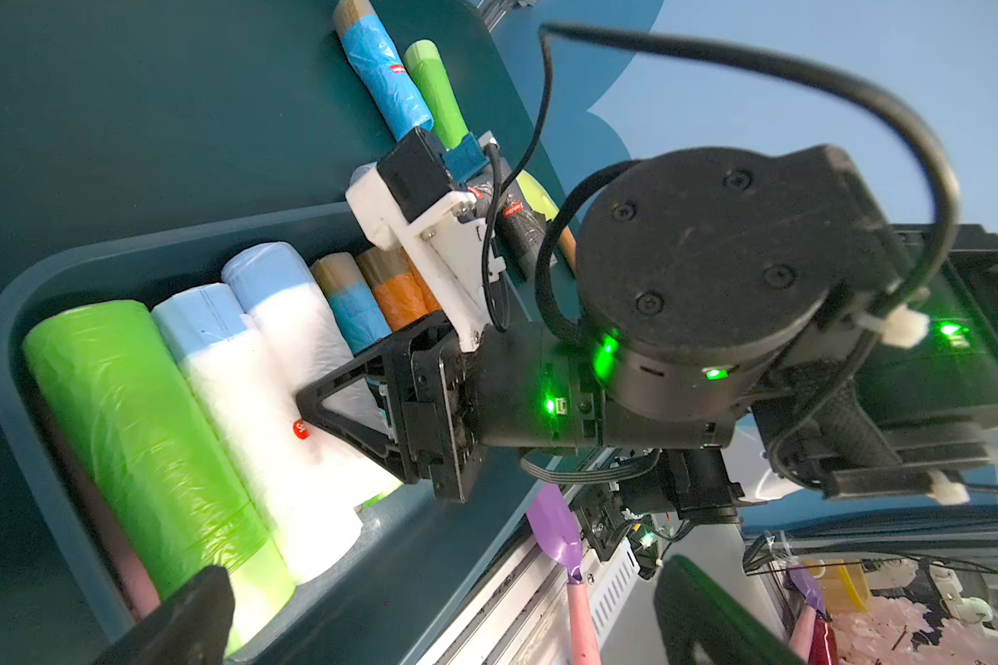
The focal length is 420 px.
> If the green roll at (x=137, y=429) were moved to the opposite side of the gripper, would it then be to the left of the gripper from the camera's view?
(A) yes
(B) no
B
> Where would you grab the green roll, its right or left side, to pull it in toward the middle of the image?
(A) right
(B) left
A
